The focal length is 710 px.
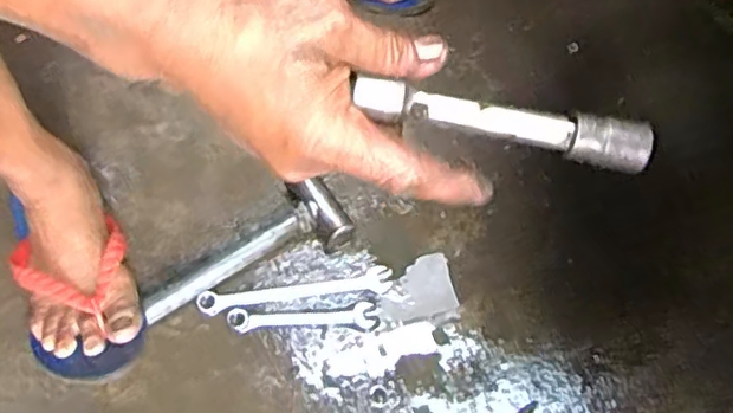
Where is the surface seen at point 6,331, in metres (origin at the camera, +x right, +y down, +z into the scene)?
(-0.352, 0.122, 0.694)

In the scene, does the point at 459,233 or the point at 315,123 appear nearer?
the point at 315,123

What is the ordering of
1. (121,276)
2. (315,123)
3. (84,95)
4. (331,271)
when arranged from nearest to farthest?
(315,123), (121,276), (331,271), (84,95)

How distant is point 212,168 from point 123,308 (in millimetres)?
196

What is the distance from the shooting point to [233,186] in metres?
0.773

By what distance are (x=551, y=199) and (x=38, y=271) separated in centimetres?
52.3

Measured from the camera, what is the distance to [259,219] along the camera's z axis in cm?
76.1

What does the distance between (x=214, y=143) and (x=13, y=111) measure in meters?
0.245

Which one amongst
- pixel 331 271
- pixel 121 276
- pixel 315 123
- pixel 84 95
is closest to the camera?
pixel 315 123

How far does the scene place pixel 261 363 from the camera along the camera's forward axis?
0.695 meters

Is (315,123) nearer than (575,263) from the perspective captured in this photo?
Yes

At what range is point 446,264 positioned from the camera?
74.7 cm

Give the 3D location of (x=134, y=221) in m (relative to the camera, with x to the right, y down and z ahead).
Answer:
(-0.243, 0.016, 0.745)

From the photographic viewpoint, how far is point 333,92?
30.9 centimetres

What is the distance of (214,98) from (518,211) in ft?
1.666

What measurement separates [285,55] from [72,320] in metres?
0.459

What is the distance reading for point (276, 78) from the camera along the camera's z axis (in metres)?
0.302

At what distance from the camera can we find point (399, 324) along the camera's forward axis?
723 mm

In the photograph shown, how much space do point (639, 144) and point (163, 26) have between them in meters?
0.231

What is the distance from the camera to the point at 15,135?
58.5 centimetres

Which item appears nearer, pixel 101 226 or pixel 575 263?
pixel 101 226

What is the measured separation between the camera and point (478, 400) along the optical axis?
2.268 ft

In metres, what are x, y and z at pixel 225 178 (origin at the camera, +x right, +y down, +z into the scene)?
(-0.154, -0.031, 0.778)
